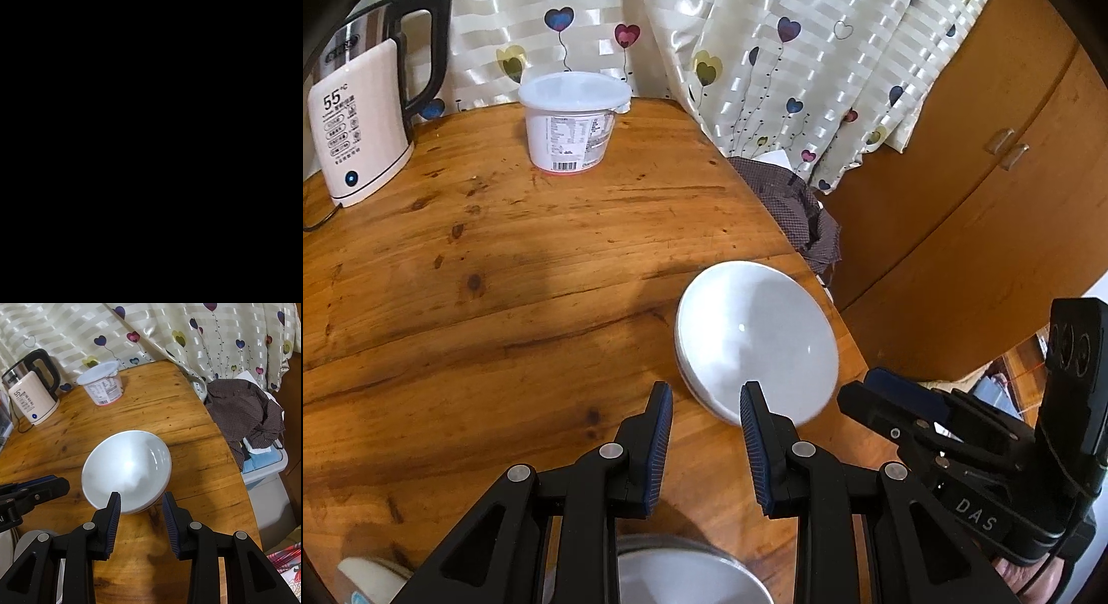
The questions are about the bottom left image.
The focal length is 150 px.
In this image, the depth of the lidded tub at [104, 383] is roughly 13 in.
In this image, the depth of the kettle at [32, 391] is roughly 14 in.
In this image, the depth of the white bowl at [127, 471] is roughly 8 in.
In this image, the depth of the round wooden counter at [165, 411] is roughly 12 in.
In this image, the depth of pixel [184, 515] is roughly 4 in.
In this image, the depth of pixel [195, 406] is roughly 12 in.
